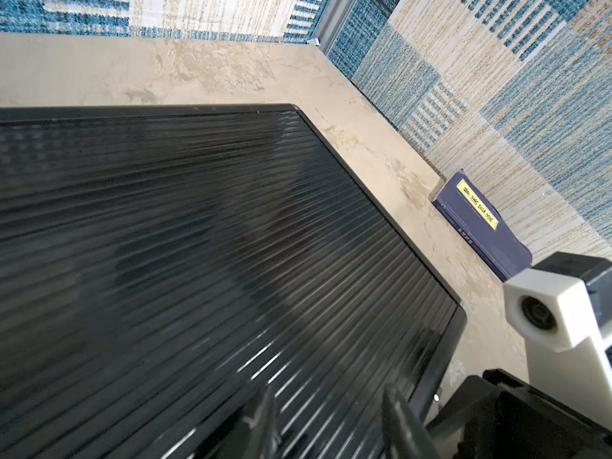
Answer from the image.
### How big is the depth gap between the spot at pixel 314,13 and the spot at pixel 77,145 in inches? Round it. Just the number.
12

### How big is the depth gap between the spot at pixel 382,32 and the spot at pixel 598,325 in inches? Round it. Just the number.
15

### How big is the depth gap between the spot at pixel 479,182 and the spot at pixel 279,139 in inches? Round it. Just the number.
8

